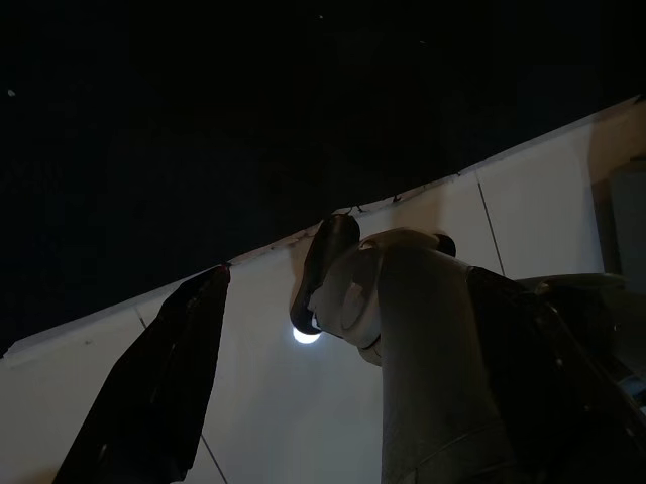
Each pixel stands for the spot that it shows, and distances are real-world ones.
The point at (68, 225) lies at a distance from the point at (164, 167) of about fifteen centimetres.
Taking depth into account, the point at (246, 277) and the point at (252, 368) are fourteen centimetres apart.
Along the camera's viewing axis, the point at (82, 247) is fifty-four centimetres out.
